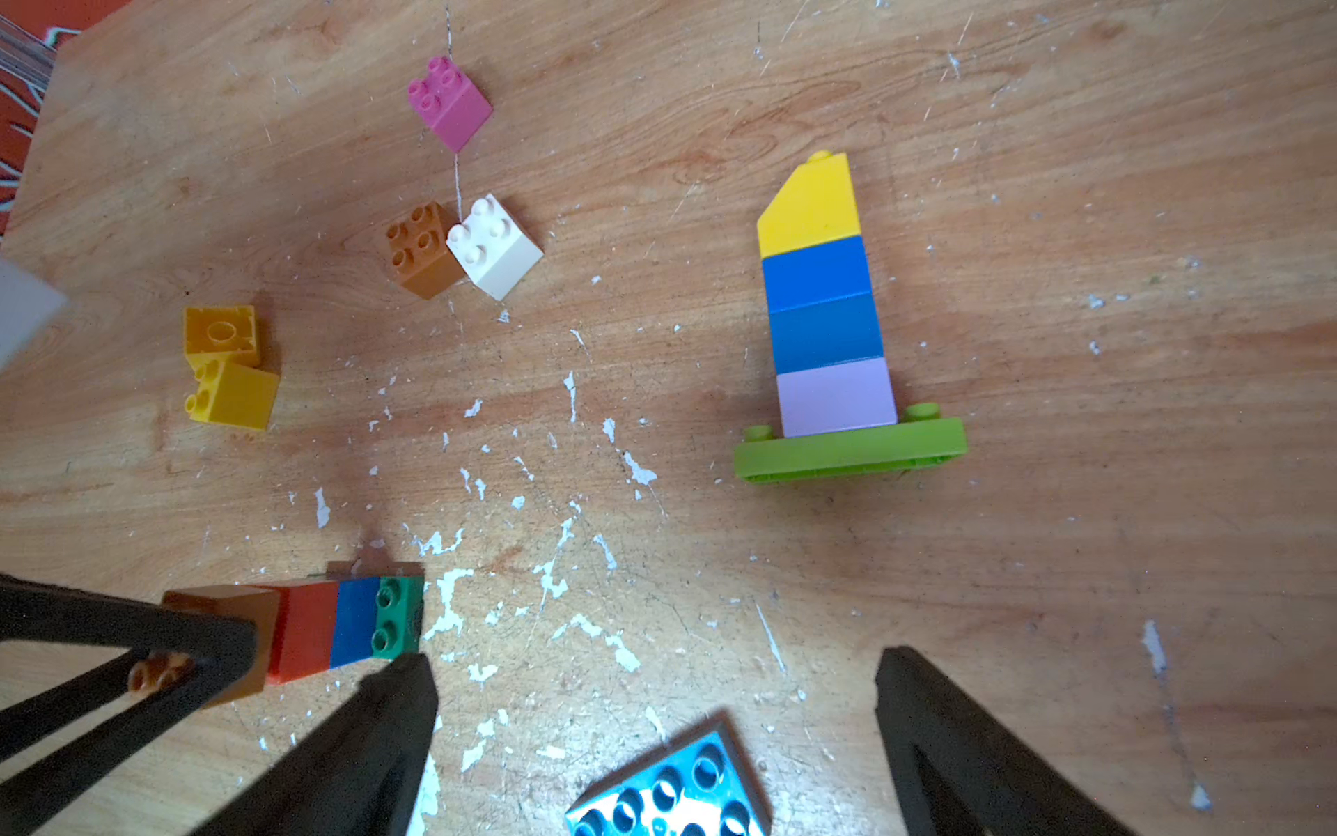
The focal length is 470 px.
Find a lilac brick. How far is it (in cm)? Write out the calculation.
Position in the image: (836, 394)
Edges: (832, 366), (841, 431)
Size in pixels = sqrt((841 - 832)^2 + (431 - 366)^2) = 66 px
Physical size ≈ 1.9 cm
Distance = focal length * physical size / size in pixels = 470 * 1.9 / 66 = 13.5 cm
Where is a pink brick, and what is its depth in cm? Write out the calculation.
Position in the image: (448, 102)
Edges: (425, 125), (470, 80)
Size in pixels = sqrt((470 - 425)^2 + (125 - 80)^2) = 64 px
Physical size ≈ 3.3 cm
Distance = focal length * physical size / size in pixels = 470 * 3.3 / 64 = 24.2 cm
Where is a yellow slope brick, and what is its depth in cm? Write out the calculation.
Position in the image: (810, 210)
Edges: (795, 170), (814, 246)
Size in pixels = sqrt((814 - 795)^2 + (246 - 170)^2) = 78 px
Physical size ≈ 2.8 cm
Distance = focal length * physical size / size in pixels = 470 * 2.8 / 78 = 16.9 cm
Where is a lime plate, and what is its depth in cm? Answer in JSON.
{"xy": [850, 451], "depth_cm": 13.8}
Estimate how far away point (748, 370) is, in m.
0.186
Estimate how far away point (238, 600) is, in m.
0.163
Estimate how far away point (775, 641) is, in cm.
16.3
